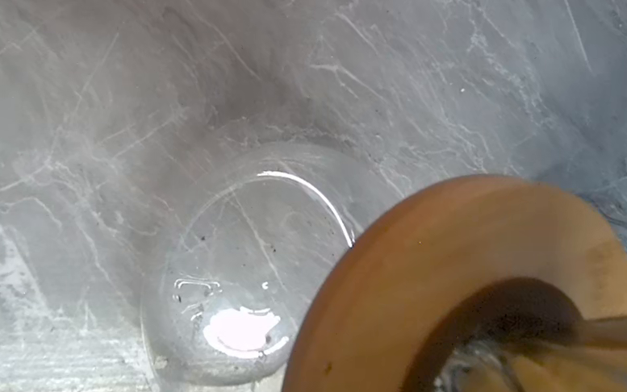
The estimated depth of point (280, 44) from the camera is 22 cm.
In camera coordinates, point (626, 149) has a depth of 35 cm.
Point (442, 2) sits 26 cm from the camera.
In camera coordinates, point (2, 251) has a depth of 18 cm.
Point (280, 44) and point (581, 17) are 18 cm apart.
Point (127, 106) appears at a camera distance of 20 cm.
